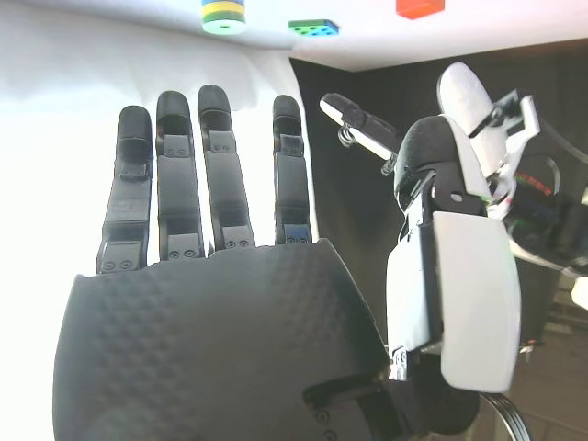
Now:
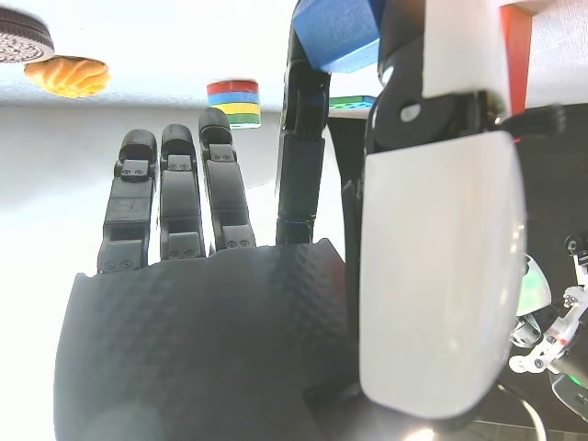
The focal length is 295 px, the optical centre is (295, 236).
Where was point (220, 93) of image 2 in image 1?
out of view
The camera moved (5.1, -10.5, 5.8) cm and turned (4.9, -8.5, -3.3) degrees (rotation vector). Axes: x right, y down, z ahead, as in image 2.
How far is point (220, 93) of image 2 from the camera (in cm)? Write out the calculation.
Same point in image 1: out of view, so can't triangulate
Depth by eye ~ 30.5 cm
